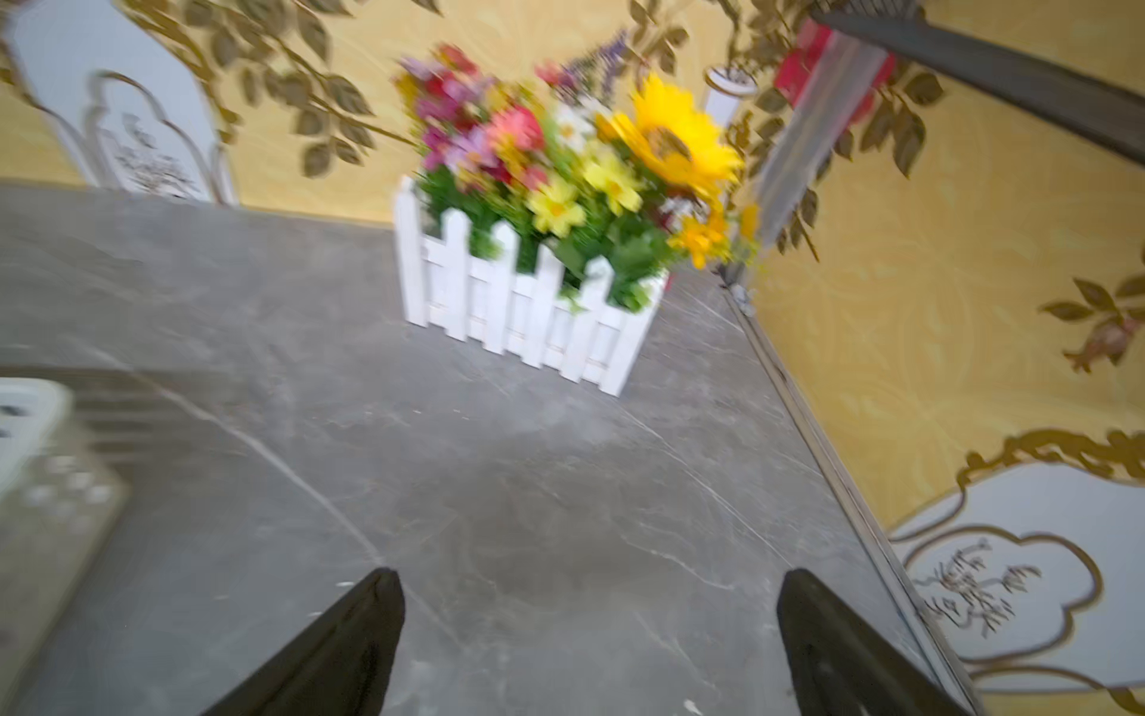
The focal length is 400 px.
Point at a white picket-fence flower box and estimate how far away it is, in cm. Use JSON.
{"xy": [467, 294], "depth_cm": 33.4}
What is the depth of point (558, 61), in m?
0.40
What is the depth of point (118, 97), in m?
0.36
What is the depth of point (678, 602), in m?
0.27
